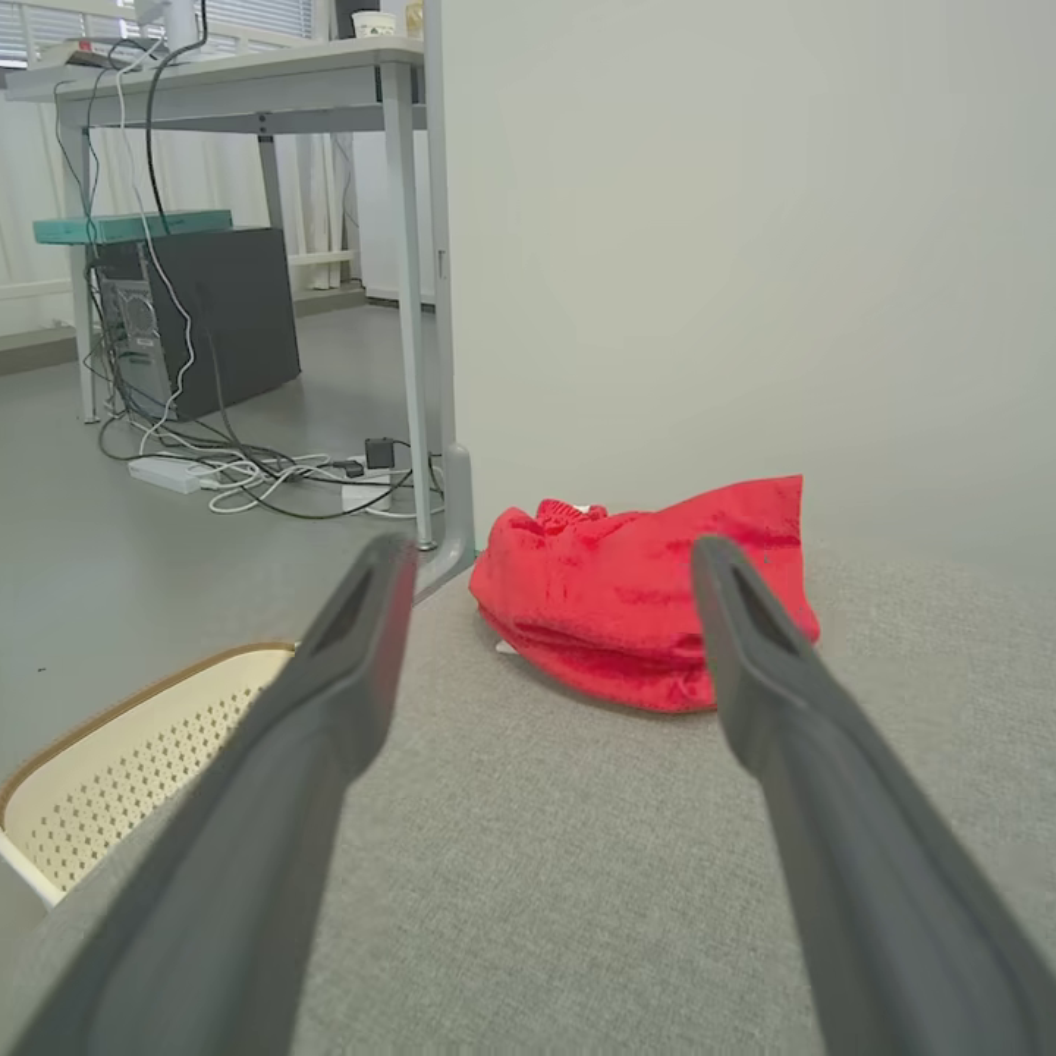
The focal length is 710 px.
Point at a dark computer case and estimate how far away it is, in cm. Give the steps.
Location: (228, 266)
Endpoints: (107, 336), (291, 312)
Apparent size = sqrt((291 - 107)^2 + (336 - 312)^2) = 186 px
Real size: about 48.1 cm
Depth = focal length * real size / apparent size = 710 * 48.1 / 186 = 183.6 cm
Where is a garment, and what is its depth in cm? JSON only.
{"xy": [580, 574], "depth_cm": 36.7}
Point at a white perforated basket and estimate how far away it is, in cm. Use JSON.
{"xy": [110, 772], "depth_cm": 64.1}
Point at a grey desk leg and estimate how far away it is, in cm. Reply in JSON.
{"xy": [396, 75], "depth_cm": 96.2}
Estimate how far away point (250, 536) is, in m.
1.337
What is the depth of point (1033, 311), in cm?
64.5
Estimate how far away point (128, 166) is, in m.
2.302
